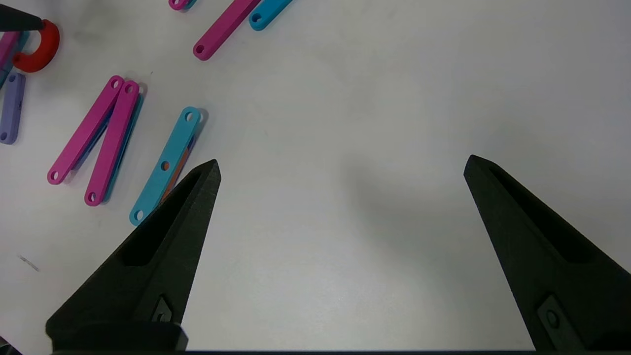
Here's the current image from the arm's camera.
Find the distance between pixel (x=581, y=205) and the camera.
About 8.4in from the camera.
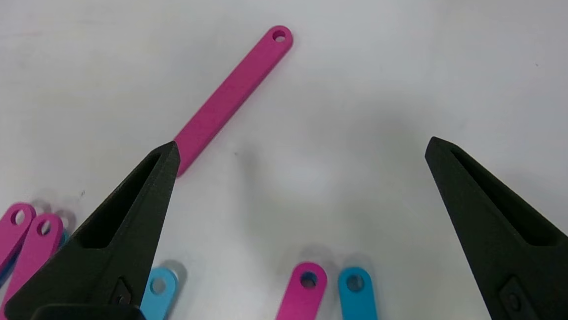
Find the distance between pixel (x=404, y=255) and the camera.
About 7.1in from the camera.
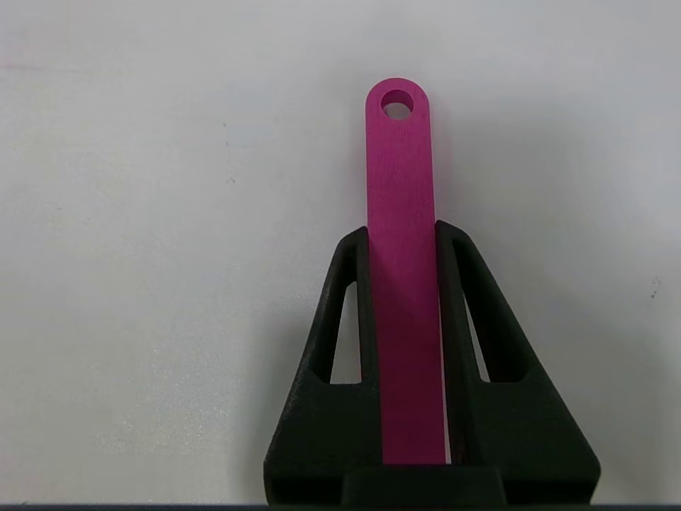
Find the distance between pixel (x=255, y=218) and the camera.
About 5.4in from the camera.
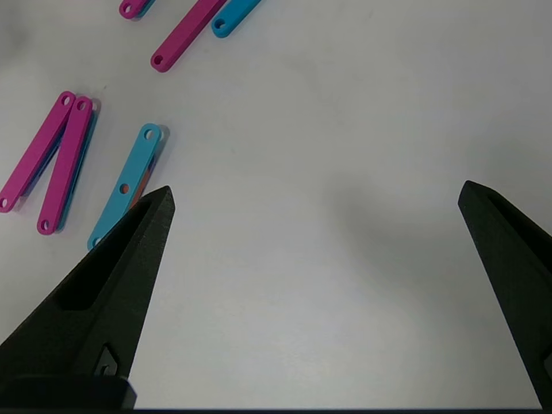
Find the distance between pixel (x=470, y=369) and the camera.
About 8.9in from the camera.
